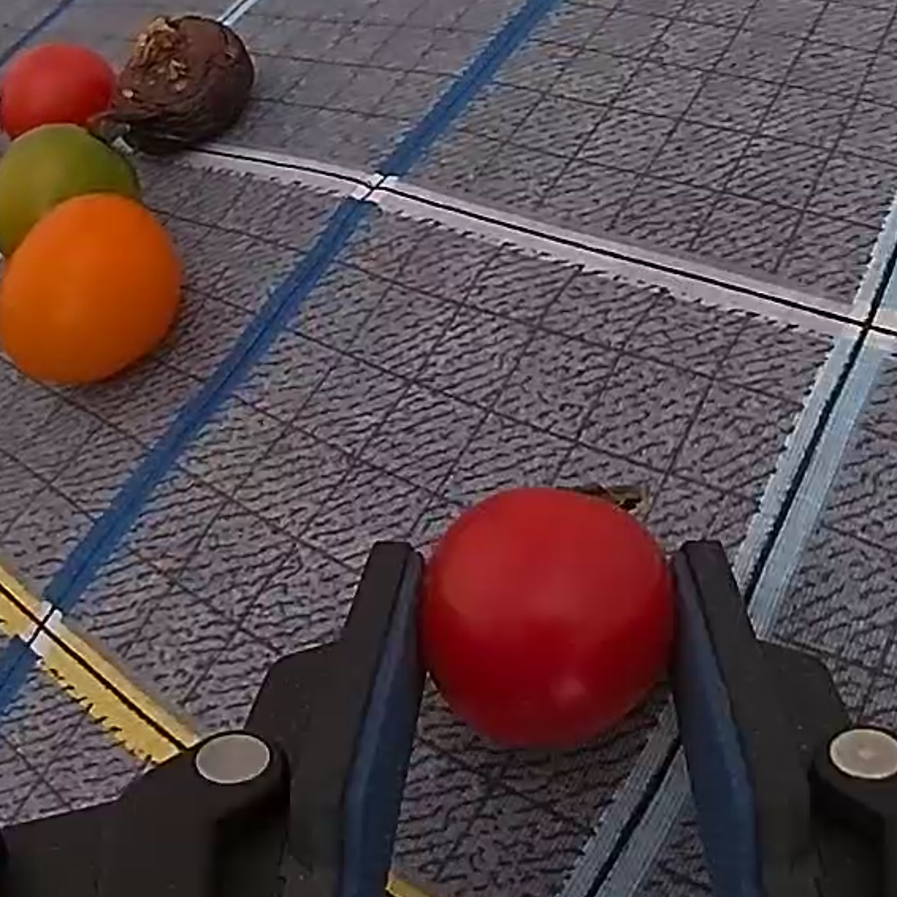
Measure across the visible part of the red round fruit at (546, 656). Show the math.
Actual size ≈ 2.9 cm
Endpoints: (546, 488), (546, 747)
Size in pixels = 747 - 488 = 259 px
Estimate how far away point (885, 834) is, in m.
0.064
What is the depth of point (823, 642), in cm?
12.0
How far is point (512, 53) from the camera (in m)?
0.223
